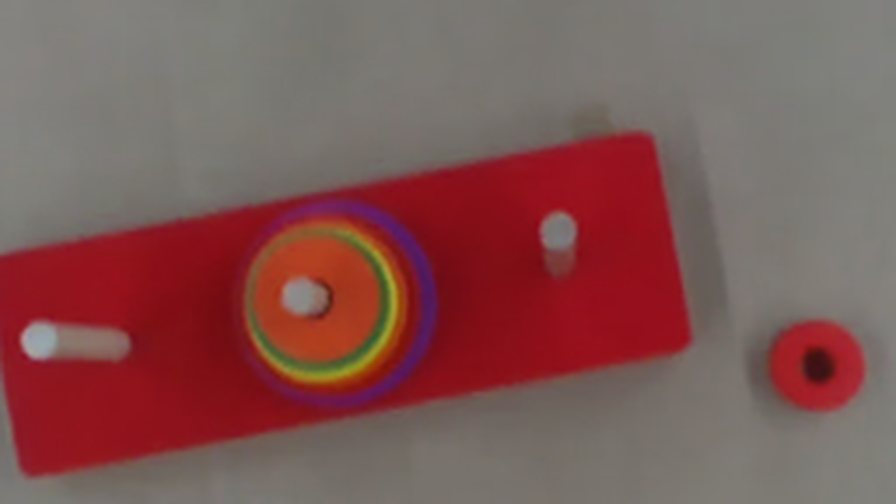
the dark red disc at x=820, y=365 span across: 2.4 cm
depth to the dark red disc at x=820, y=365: 42.1 cm
